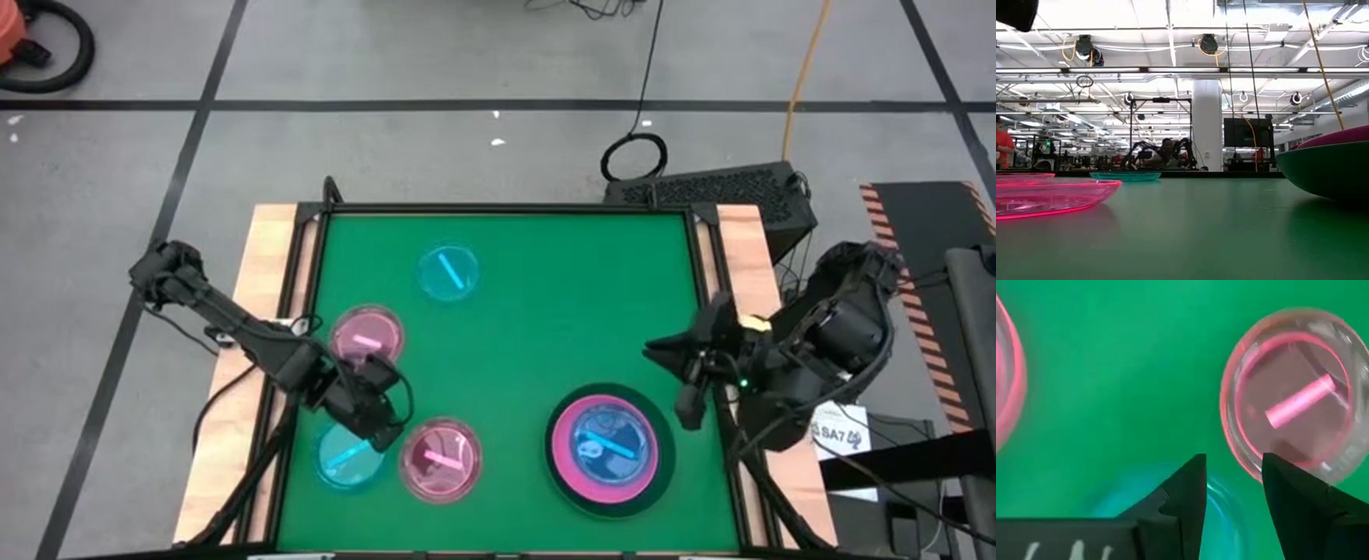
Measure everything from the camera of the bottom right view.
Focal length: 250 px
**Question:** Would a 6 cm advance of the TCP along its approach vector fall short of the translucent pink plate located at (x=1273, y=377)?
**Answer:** Yes.

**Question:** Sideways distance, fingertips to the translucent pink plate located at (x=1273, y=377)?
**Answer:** Approximately 1.9 in right.

